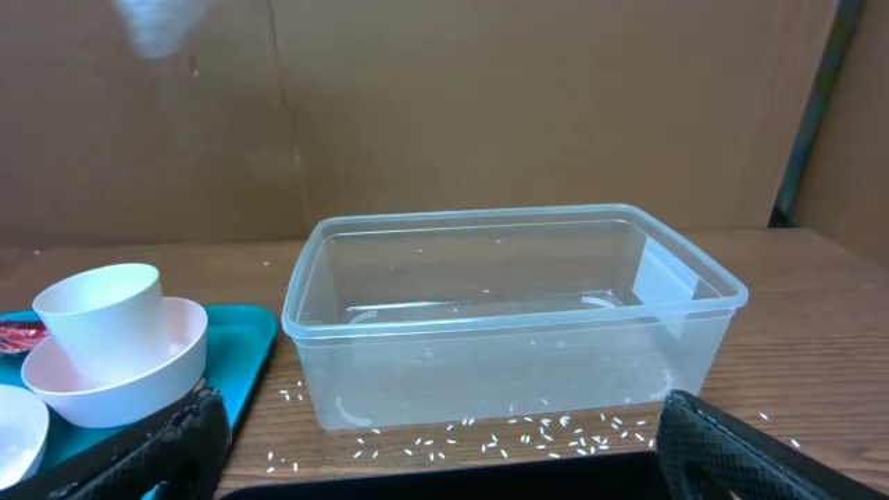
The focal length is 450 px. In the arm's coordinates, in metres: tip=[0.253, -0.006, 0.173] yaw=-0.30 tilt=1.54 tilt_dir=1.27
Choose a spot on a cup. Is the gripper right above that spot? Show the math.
Cup: pixel (121, 310)
Going straight down, the gripper lands: below the image
Offset right in the image ≈ -0.228 m
Offset up in the image ≈ 0.192 m
Image right, in the arm's axes = (cos(yaw), sin(yaw)) = (cos(-0.30), sin(-0.30)) = (0.955, -0.296)
Image up, in the arm's axes = (-sin(yaw), cos(yaw)) = (0.296, 0.955)
Move = offset right × image right + offset up × image up = -0.228 × (0.955, -0.296) + 0.192 × (0.296, 0.955) = (-0.161, 0.251) m
Target = tip + move = (0.253, -0.006) + (-0.161, 0.251) = (0.092, 0.245) m
Length of the move = √((-0.161)² + 0.251²) = 0.298 m
Lined up (within 0.02 m)? 0.298 ≥ 0.02, so no
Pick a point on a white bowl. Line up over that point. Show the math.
White bowl: pixel (115, 404)
Going straight down, the gripper lands: below the image
Offset right in the image ≈ -0.222 m
Offset up in the image ≈ 0.152 m
Image right, in the arm's axes = (cos(yaw), sin(yaw)) = (cos(-0.30), sin(-0.30)) = (0.955, -0.296)
Image up, in the arm's axes = (-sin(yaw), cos(yaw)) = (0.296, 0.955)
Move = offset right × image right + offset up × image up = -0.222 × (0.955, -0.296) + 0.152 × (0.296, 0.955) = (-0.167, 0.211) m
Target = tip + move = (0.253, -0.006) + (-0.167, 0.211) = (0.086, 0.205) m
Length of the move = √((-0.167)² + 0.211²) = 0.269 m
Lined up already (within 0.02 m)? 0.269 ≥ 0.02, so no
